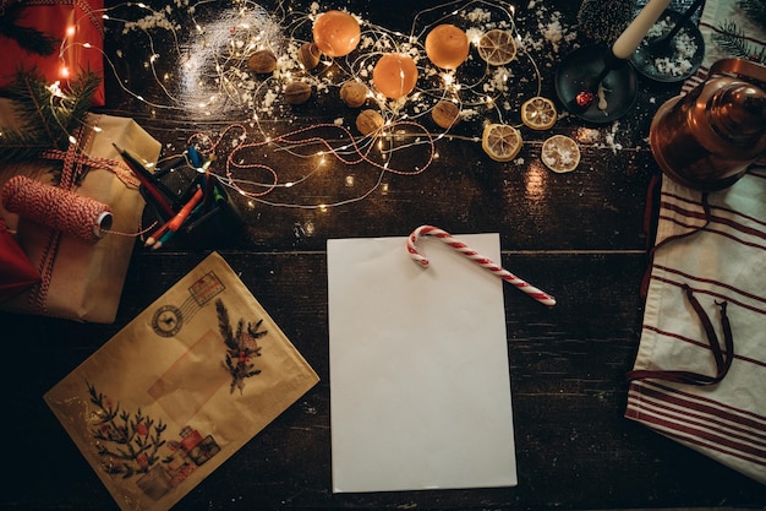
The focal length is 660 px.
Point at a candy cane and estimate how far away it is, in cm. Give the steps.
Location: (476, 259)
Opposite edges: (412, 232), (554, 299)
Span in the image = √((554 − 412)² + (299 − 232)²) = 157 px
Real span ≈ 18.0 cm
Distance = focal length × real span ÷ span in the image = 660 × 18.0 ÷ 157 = 75.7 cm
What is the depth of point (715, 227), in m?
0.761
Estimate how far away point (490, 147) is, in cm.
76.9
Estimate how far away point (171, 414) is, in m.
0.733
